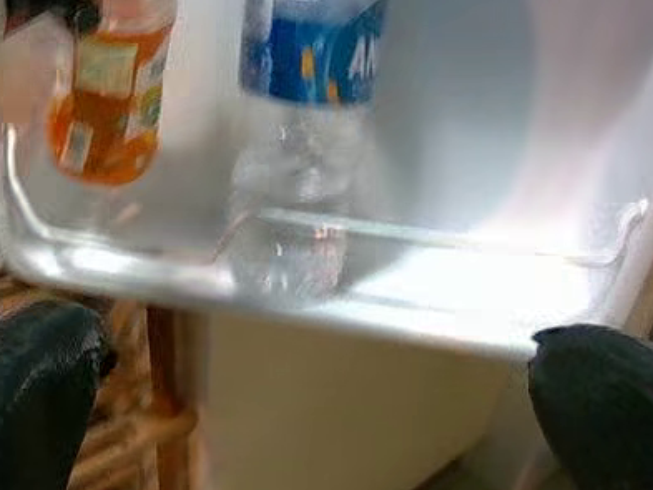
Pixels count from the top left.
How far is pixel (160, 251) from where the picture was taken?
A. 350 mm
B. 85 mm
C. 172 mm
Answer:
A
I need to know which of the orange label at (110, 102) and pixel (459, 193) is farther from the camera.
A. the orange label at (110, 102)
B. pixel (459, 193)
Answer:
B
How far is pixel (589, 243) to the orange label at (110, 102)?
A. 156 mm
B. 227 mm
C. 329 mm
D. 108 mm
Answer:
B
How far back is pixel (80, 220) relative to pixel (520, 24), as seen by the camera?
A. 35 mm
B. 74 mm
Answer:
B
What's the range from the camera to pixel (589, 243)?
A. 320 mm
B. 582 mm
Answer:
A
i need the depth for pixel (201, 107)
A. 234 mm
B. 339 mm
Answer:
B
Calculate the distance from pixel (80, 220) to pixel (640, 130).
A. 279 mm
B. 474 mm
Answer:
A
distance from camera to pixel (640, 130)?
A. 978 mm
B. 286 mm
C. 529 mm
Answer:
B
